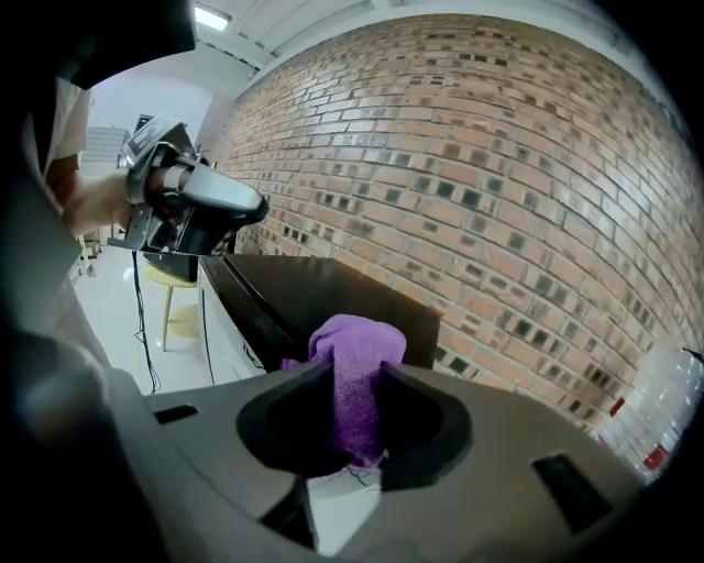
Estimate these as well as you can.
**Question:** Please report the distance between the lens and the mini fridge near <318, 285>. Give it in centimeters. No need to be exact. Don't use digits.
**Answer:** Thirty-three centimetres

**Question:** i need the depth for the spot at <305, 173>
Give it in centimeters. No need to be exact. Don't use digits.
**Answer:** Sixty-four centimetres

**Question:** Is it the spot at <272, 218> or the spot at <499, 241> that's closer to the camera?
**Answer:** The spot at <499, 241>

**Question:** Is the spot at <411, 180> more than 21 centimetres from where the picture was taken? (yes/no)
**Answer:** Yes

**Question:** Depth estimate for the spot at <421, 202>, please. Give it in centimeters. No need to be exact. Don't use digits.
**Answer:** Forty-two centimetres

